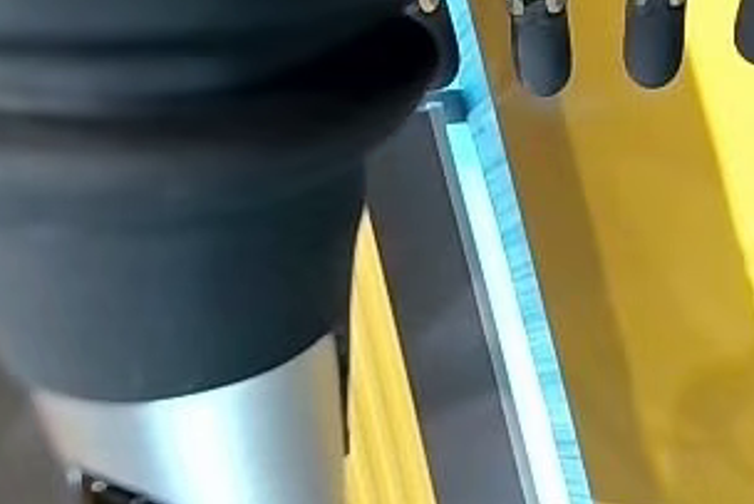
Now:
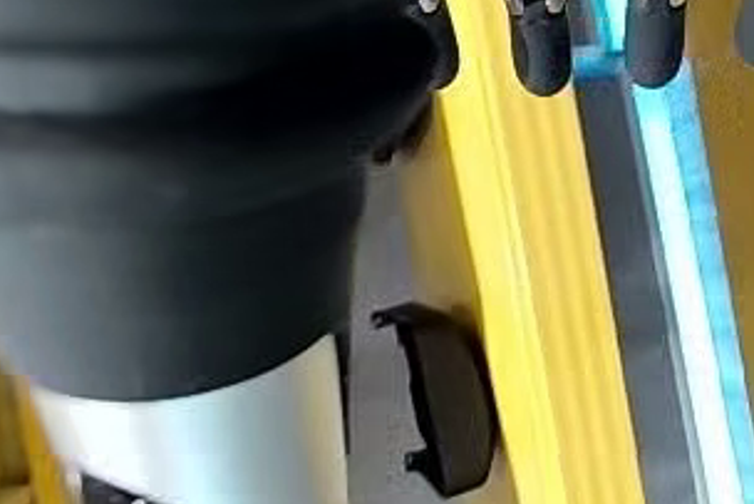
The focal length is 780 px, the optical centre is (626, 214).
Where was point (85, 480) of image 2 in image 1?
on the gripper
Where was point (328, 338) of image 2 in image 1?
on the gripper
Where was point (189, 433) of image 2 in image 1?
on the gripper
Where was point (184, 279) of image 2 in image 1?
on the gripper
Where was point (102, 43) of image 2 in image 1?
on the gripper
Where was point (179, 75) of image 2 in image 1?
on the gripper
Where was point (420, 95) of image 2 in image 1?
on the gripper
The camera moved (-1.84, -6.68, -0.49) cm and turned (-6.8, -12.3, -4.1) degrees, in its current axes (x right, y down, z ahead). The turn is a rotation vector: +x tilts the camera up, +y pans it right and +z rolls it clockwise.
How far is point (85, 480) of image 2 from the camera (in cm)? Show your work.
Same point in image 1: it moves with the camera, so can't triangulate
Estimated depth ≈ 6.9 cm
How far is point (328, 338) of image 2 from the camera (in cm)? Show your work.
Same point in image 1: it moves with the camera, so can't triangulate
Estimated depth ≈ 7.1 cm
